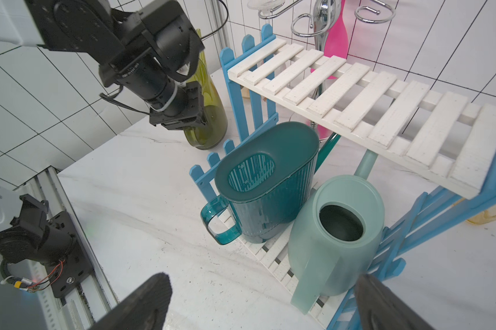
Query: Fingertips to the dark teal container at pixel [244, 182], what's the distance?
Result: The dark teal container lies roughly 21.3 centimeters from the fingertips.
